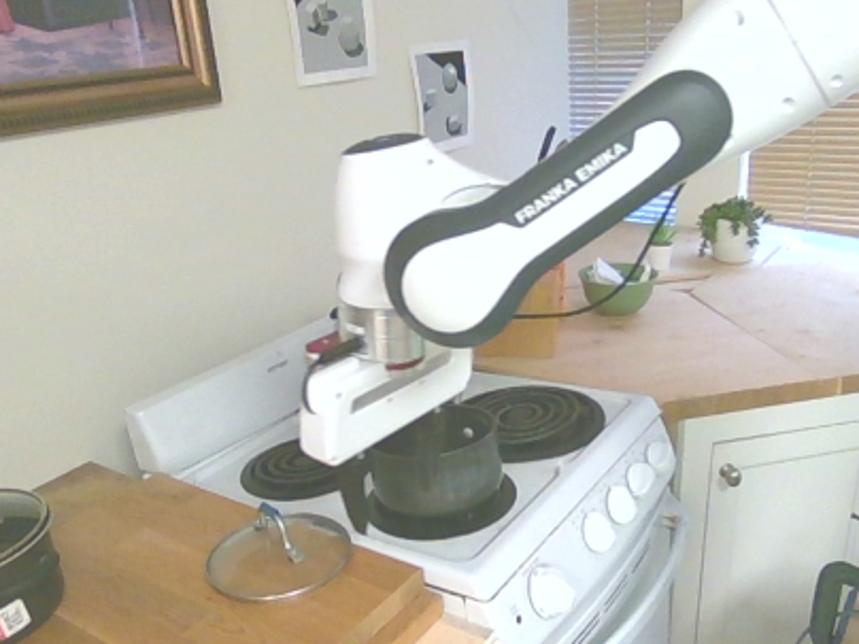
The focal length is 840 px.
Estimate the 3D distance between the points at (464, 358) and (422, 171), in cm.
21.5
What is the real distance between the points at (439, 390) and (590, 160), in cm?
31.7
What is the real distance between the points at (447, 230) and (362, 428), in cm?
22.5
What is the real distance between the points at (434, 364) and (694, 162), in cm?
32.8
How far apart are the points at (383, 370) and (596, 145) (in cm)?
28.1
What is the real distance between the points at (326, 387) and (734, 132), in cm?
35.7
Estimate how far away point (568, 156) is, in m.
0.55
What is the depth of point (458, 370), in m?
0.82
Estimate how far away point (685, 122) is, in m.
0.53
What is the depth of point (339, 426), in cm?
70.9
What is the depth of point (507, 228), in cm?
56.6
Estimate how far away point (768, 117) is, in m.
0.55
